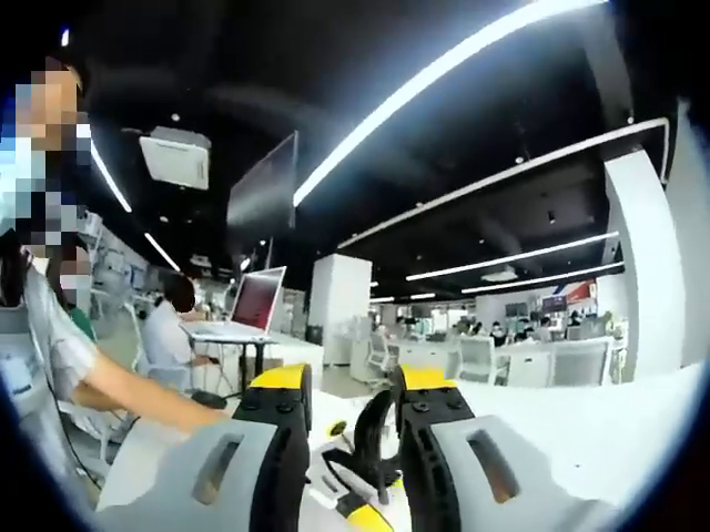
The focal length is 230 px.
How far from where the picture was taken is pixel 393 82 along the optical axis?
1.554m

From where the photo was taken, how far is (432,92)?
1.547 meters

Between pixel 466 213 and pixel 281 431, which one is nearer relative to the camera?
pixel 281 431

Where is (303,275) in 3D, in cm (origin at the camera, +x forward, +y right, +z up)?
(545.4, -119.3, -28.0)

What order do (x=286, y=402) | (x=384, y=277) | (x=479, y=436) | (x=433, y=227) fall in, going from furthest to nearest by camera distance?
(x=384, y=277), (x=433, y=227), (x=286, y=402), (x=479, y=436)

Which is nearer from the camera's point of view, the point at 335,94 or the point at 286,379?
the point at 286,379

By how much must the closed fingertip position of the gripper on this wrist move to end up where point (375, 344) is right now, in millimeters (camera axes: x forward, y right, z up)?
(3180, 311, -1138)

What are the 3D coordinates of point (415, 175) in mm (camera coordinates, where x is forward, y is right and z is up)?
(2662, 758, 1083)

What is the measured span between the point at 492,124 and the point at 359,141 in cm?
134.6

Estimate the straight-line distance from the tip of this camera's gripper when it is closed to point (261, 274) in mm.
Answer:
846

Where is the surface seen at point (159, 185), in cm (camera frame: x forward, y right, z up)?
(277.0, -330.0, 132.5)

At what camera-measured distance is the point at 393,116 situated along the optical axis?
1.896 meters

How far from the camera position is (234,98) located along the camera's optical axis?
1.677m

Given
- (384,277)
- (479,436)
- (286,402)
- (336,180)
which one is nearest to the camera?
(479,436)

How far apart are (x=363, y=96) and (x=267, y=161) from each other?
4.876 feet

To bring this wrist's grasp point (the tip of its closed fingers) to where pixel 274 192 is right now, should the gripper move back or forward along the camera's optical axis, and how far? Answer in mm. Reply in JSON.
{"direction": "forward", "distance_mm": 659}

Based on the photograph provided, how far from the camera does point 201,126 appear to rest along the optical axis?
1.940m

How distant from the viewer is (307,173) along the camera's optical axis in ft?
9.201

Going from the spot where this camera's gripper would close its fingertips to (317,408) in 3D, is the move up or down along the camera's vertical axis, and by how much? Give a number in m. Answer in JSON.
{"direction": "down", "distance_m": 0.089}

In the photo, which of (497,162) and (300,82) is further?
(497,162)

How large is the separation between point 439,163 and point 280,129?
1.826m

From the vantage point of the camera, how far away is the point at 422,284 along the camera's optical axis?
17.141 feet

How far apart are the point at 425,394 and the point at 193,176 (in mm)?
3441

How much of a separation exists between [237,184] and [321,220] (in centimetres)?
291.6

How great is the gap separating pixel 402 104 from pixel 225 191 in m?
2.875

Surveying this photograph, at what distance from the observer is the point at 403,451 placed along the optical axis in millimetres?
62

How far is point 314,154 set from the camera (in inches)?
98.38
